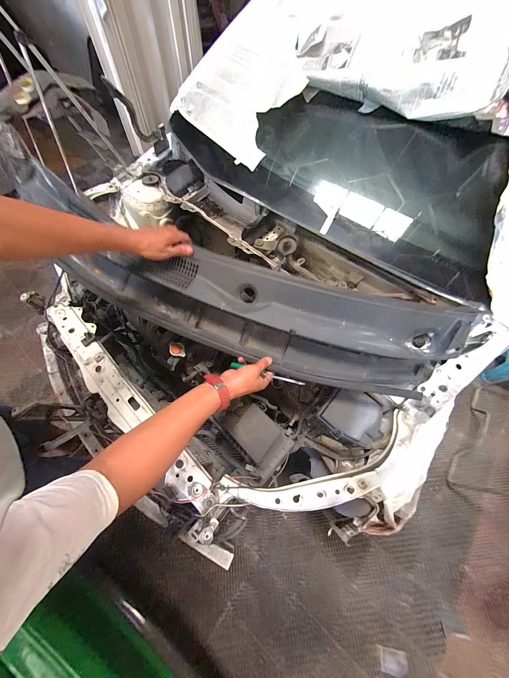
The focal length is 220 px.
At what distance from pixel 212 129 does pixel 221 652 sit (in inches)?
79.56

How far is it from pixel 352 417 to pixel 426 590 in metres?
1.183

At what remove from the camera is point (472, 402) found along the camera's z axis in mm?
1425

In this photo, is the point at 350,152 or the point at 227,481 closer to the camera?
the point at 227,481

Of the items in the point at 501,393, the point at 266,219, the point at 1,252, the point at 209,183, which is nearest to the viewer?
the point at 1,252

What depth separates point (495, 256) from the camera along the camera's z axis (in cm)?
50.9

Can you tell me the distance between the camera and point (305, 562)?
1.045m

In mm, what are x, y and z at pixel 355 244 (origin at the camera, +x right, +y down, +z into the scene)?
(279, -261, 610)

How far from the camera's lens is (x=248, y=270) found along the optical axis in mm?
531

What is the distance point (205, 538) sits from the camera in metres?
0.483

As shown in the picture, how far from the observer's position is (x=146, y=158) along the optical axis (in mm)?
956

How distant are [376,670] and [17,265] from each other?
295.3cm

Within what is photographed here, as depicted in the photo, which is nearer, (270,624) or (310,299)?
(310,299)

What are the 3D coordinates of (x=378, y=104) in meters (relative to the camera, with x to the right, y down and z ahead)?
(0.338, -0.642, 0.603)

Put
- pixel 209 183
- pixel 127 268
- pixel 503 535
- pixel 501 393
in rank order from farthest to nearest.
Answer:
pixel 501 393, pixel 503 535, pixel 209 183, pixel 127 268

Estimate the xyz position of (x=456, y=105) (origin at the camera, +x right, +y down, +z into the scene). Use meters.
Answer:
(0.485, -0.561, 0.529)

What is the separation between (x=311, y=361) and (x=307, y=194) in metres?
0.489

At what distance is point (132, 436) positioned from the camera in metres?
0.362

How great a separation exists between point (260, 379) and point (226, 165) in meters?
0.726

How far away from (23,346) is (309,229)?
1855 mm

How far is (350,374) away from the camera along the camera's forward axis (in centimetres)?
53.7

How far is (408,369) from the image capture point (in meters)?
0.536

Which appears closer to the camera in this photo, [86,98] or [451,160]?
[451,160]
